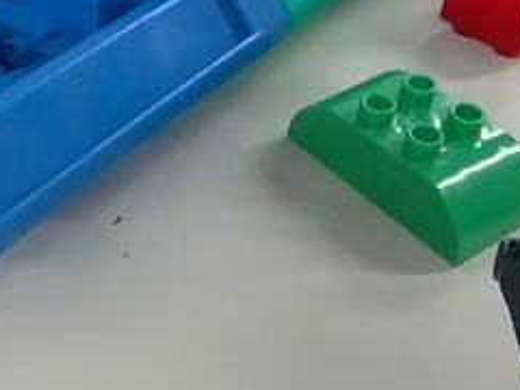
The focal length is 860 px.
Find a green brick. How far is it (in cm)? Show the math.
Position in the image: (423, 152)
Edge pixels: (344, 91), (518, 227)
Size in pixels = sqrt((518 - 344)^2 + (227 - 91)^2) = 221 px
Actual size: about 5.8 cm
Depth = focal length * actual size / size in pixels = 860 * 5.8 / 221 = 22.6 cm
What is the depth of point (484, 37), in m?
0.286
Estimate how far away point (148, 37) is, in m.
0.209
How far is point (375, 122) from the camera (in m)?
0.223
